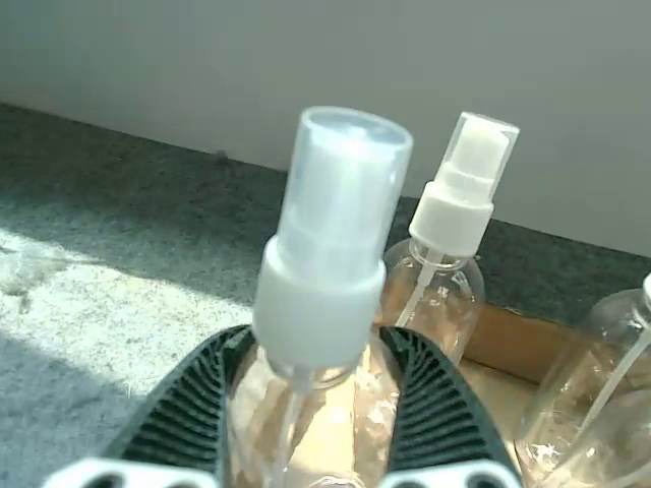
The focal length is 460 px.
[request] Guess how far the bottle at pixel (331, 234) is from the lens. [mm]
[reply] That's 84 mm.
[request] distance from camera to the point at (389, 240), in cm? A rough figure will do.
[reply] 31 cm from the camera.
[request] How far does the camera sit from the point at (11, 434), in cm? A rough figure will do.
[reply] The point at (11, 434) sits about 20 cm away.
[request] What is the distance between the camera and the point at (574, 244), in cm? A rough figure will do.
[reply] 32 cm or so.
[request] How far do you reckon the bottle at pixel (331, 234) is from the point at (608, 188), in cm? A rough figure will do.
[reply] Looks like 28 cm.
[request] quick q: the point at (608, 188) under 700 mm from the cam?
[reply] yes
